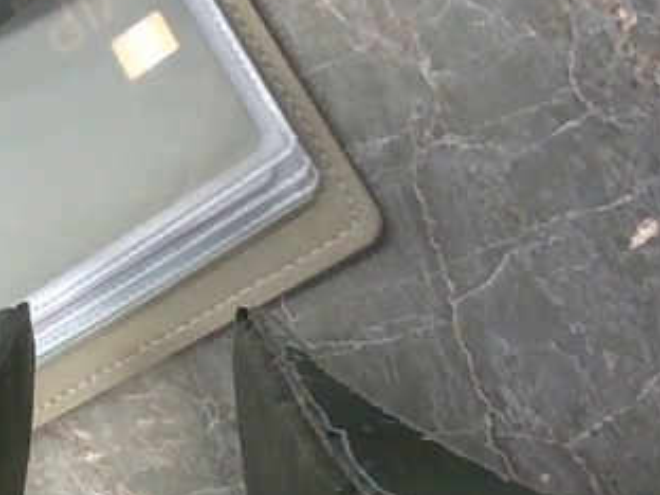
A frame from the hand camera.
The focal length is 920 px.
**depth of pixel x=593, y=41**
The depth is 16.3 cm.

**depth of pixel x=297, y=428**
The depth is 9.4 cm.

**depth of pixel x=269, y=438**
The depth is 10.5 cm.

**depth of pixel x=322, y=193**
The depth is 16.5 cm.

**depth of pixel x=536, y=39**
The depth is 16.4 cm.

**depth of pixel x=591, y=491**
The depth is 16.8 cm.

